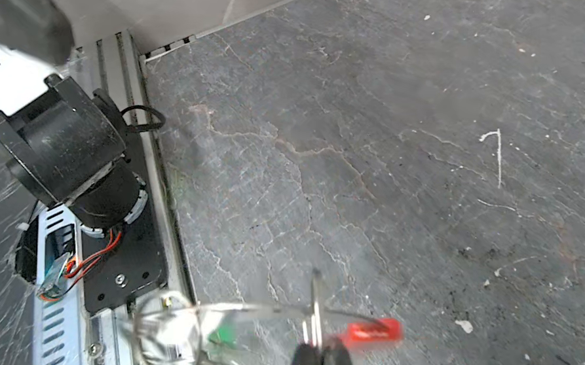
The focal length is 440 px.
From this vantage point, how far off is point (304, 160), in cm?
47 cm
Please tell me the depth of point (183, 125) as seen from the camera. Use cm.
54 cm
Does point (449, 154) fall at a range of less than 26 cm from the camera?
no
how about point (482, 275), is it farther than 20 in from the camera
no
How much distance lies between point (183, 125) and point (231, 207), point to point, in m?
0.14 m
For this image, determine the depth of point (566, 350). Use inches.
13 in
